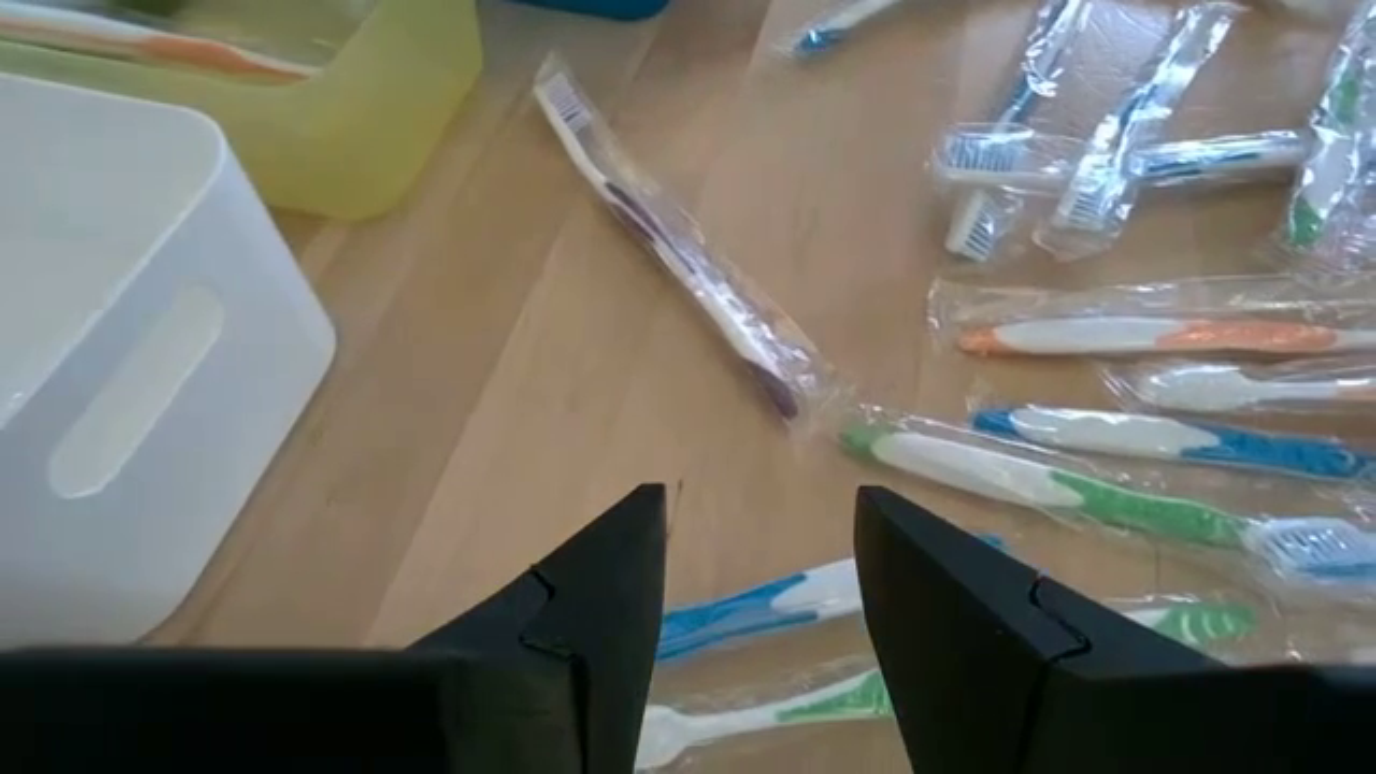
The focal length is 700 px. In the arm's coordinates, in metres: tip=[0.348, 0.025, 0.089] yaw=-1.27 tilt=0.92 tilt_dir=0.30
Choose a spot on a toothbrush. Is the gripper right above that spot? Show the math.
Toothbrush: at (1149, 437)
Going straight down, the gripper lands at: (734, 644)
Error right in the image ≈ 0.128 m
Error up in the image ≈ 0.060 m
Image right, in the arm's axes = (cos(yaw), sin(yaw)) = (cos(-1.27), sin(-1.27)) = (0.296, -0.955)
Image up, in the arm's axes = (-sin(yaw), cos(yaw)) = (0.955, 0.296)
Move = error right × image right + error up × image up = 0.128 × (0.296, -0.955) + 0.060 × (0.955, 0.296) = (0.095, -0.104) m
Target = tip + move = (0.348, 0.025) + (0.095, -0.104) = (0.443, -0.079) m
Distance to move = √(0.095² + (-0.104)²) = 0.141 m
Lined up (within 0.02 m)? 0.141 ≥ 0.02, so no
